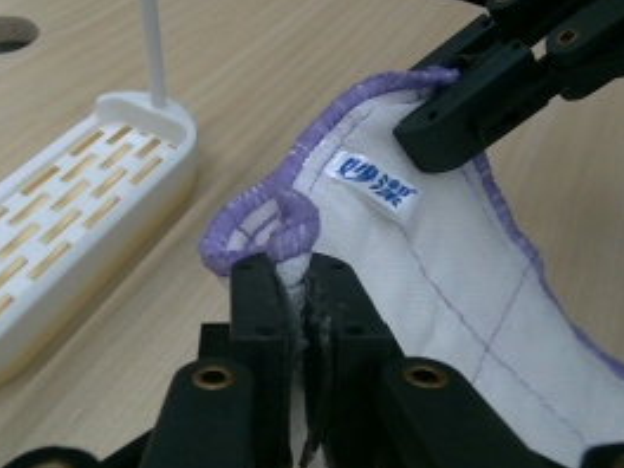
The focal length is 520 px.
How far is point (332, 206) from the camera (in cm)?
13.8
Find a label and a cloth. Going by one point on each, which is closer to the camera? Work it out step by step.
Label: at (386, 190), depth ≈ 13.6 cm
Cloth: at (429, 239), depth ≈ 15.6 cm
Compare the depths: 13.6 < 15.6
Closer: label
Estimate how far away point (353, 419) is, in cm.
7.7
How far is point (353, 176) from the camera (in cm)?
13.7
